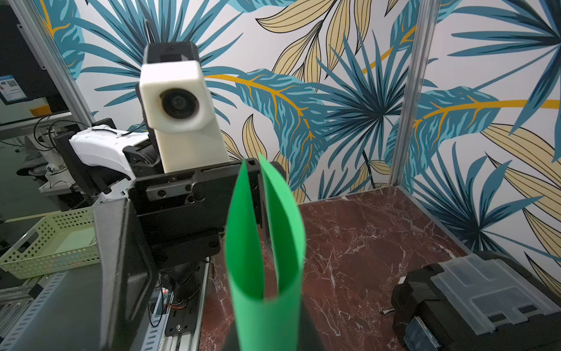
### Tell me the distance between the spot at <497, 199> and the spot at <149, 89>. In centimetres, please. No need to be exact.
Approximately 73 centimetres.

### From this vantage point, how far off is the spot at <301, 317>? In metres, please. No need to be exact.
Approximately 0.08 metres.

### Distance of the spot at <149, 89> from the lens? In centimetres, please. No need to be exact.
Approximately 11 centimetres.

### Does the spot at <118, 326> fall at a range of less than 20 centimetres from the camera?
Yes.

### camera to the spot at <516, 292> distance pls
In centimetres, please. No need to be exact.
Approximately 34 centimetres.

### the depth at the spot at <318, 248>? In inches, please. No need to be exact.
Approximately 25 inches.

